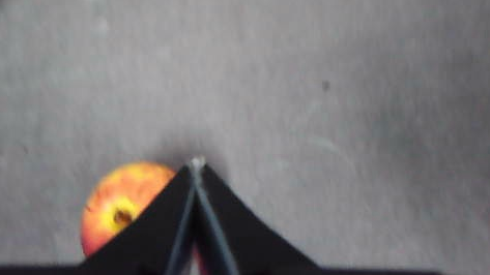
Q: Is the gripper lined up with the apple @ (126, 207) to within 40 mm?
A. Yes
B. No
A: B
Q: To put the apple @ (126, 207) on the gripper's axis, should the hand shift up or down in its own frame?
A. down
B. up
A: A
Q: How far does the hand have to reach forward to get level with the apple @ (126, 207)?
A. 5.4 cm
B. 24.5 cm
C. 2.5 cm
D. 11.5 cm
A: D
